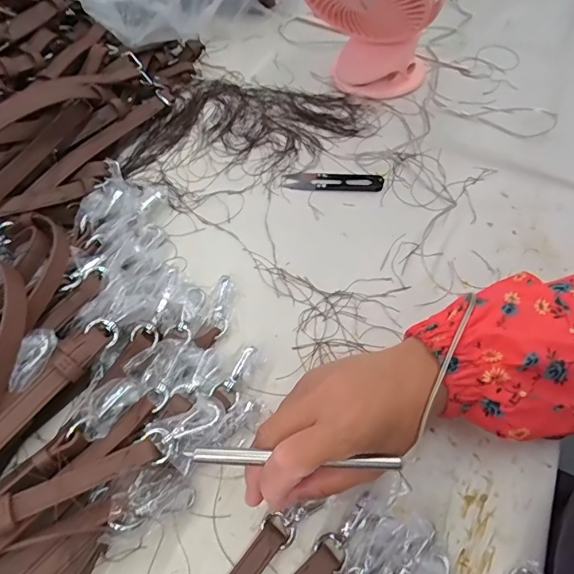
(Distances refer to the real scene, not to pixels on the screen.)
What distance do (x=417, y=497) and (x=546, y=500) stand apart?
0.095m

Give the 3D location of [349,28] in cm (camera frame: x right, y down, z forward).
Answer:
(6.9, -28.4, 48.2)

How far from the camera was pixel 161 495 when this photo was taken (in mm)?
288

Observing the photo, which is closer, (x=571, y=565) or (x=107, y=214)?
(x=571, y=565)

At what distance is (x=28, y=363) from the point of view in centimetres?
30.3

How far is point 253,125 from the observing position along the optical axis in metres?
0.486

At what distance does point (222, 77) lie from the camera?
51.9 cm

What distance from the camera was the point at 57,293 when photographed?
0.332m

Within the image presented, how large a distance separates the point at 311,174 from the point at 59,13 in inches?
12.01

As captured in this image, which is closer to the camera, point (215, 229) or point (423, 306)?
point (423, 306)

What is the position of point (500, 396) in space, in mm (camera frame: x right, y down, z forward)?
(138, 71, 283)

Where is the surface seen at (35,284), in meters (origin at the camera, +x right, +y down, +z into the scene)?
(-0.181, -0.001, 0.315)

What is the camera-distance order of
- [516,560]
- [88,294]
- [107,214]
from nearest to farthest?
[516,560], [88,294], [107,214]

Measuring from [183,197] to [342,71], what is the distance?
250mm

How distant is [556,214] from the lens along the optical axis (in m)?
0.438

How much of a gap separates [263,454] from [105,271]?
0.203 metres

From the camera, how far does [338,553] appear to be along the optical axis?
28.3 centimetres

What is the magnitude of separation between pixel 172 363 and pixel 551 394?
268 millimetres

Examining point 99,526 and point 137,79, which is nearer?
point 99,526

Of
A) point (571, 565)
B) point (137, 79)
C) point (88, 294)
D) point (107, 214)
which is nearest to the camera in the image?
point (571, 565)

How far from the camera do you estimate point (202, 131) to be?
19.07 inches

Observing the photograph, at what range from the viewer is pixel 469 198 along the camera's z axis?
445 mm

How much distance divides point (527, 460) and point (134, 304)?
1.037 feet
